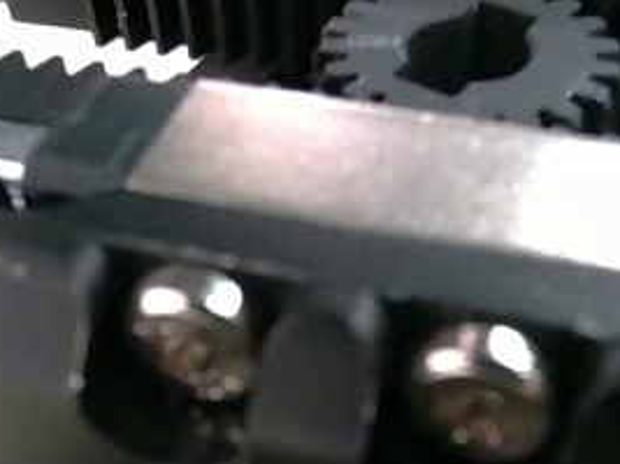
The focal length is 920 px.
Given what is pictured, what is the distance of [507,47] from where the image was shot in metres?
0.06

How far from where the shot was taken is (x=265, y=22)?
7.2cm

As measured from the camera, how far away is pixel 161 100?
0.04 metres

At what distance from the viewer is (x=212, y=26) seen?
7.3cm
